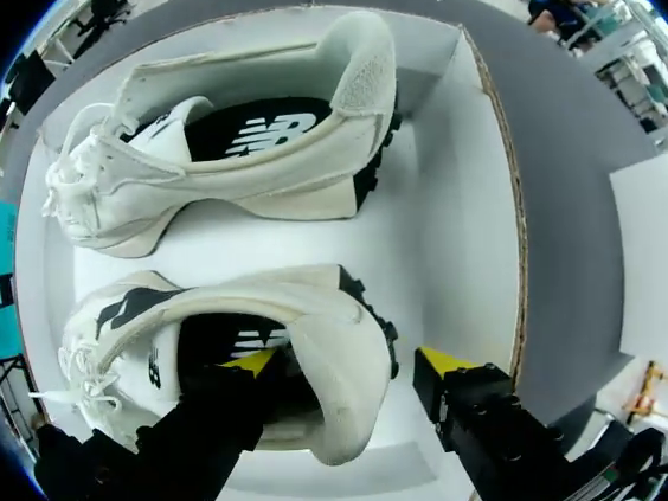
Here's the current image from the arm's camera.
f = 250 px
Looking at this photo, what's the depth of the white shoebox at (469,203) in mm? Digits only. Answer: 110
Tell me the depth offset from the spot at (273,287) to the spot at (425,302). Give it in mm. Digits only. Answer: 74
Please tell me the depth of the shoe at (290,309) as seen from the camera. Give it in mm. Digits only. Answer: 84
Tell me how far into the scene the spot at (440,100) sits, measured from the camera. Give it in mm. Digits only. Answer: 127
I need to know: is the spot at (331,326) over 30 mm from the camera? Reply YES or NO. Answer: YES
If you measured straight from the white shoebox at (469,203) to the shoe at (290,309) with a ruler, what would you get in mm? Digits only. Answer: 96
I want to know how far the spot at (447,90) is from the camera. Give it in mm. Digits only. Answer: 115
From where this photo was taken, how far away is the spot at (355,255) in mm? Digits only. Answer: 175
